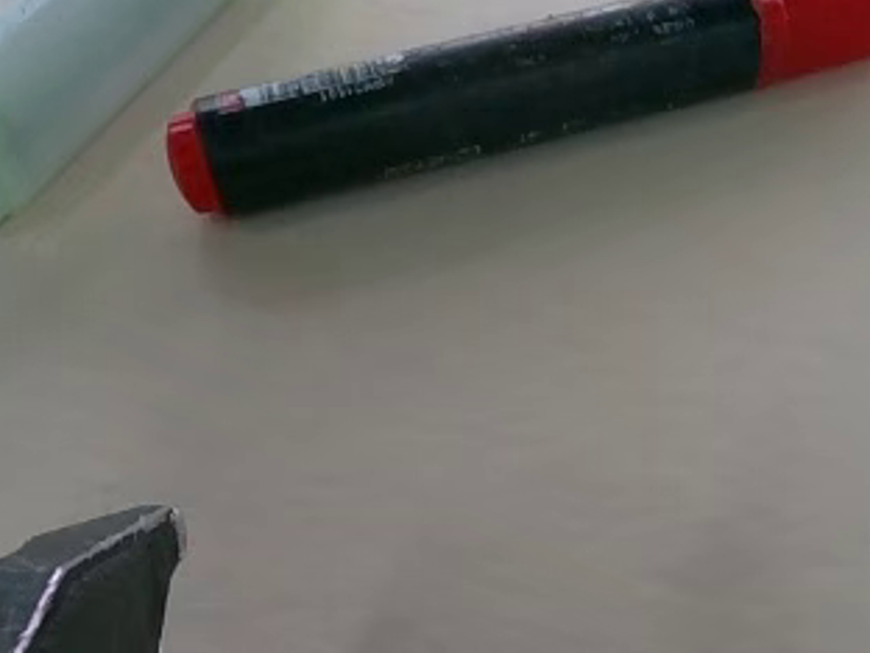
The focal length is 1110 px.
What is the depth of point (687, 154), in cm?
17.1
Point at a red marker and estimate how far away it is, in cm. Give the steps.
Position in the image: (269, 146)
Edges: (541, 20), (566, 131)
Size in the image = √((566 − 541)² + (131 − 20)²) = 114 px
Real size ≈ 1.7 cm
Depth = focal length × real size / size in the image = 1110 × 1.7 / 114 = 16.6 cm
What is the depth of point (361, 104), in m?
0.17
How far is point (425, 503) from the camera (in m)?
0.14
